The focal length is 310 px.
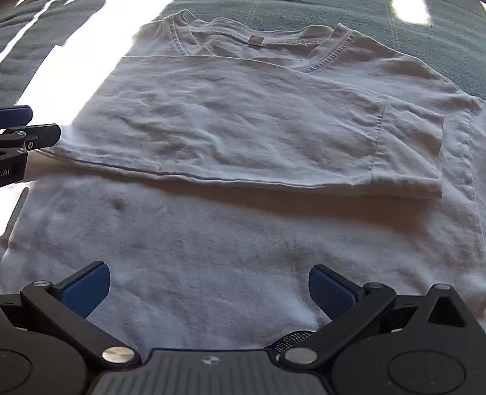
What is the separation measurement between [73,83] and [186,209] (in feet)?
0.697

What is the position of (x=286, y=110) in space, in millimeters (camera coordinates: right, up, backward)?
(34, 66, -229)

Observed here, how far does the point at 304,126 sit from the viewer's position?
21.9 centimetres

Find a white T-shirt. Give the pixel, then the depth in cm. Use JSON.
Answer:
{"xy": [242, 236], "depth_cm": 19.0}

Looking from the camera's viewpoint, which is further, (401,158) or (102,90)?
(102,90)

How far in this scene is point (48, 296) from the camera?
0.246ft

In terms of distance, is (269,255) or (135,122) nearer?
(269,255)

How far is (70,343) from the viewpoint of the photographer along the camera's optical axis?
59mm

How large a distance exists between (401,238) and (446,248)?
35 millimetres

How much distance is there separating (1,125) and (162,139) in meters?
0.142

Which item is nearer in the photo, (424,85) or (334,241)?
(334,241)

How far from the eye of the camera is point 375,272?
169mm

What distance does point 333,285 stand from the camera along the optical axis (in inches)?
4.37

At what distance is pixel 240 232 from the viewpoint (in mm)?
191

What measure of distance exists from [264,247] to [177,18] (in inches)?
10.47

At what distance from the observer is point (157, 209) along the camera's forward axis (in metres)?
0.204

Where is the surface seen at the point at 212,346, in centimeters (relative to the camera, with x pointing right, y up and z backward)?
(-1.6, -8.7, -16.6)

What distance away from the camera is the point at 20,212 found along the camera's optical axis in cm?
21.9
